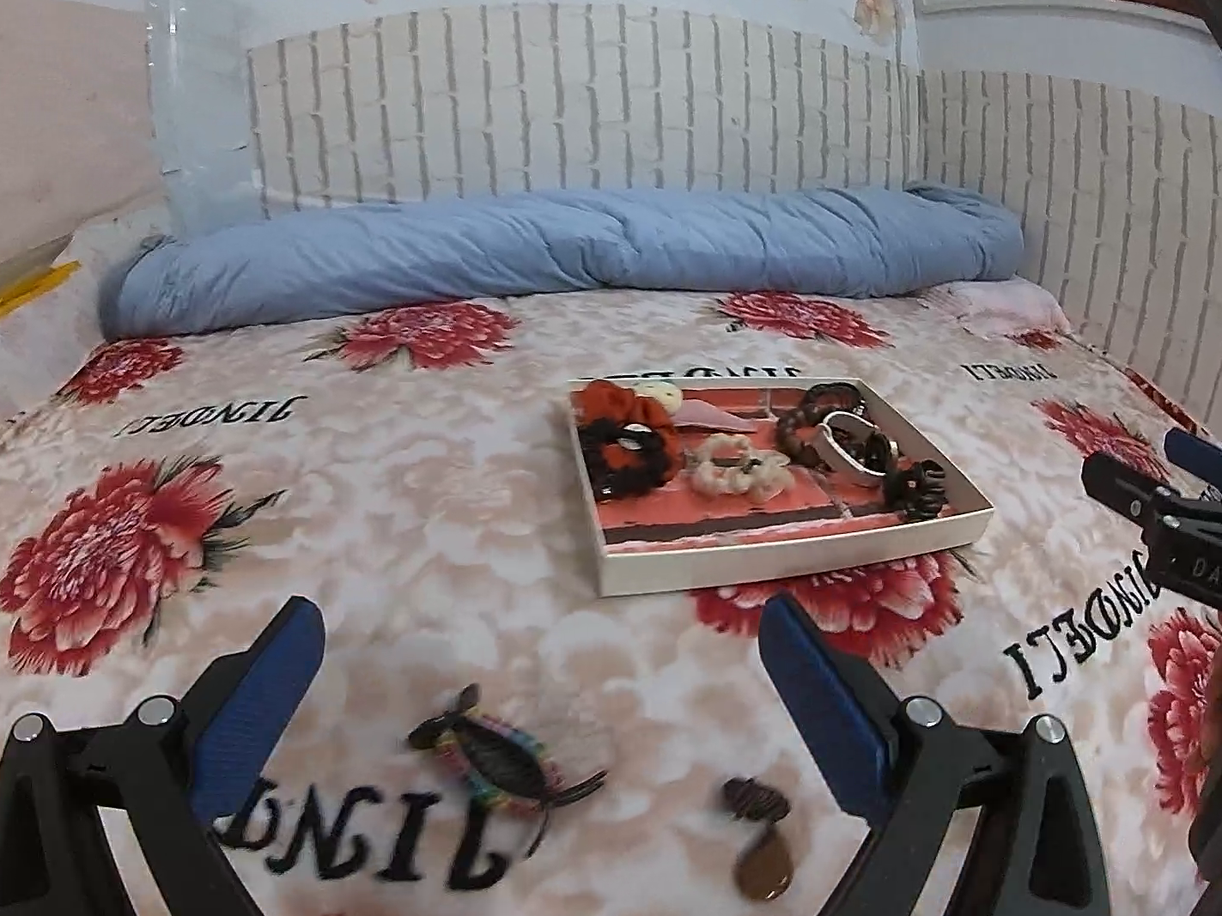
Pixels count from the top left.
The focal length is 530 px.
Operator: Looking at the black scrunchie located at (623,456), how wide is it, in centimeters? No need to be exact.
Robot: Approximately 6 centimeters.
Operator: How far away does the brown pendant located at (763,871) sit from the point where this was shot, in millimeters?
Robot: Close to 162 millimeters.
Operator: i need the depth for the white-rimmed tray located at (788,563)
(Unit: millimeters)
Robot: Around 306 millimeters.
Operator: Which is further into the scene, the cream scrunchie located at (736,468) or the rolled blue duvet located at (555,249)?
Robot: The rolled blue duvet, it's more distant.
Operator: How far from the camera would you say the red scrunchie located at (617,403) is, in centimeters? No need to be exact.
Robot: Estimated at 41 centimeters.
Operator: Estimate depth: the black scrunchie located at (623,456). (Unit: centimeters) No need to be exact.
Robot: 39 centimeters.
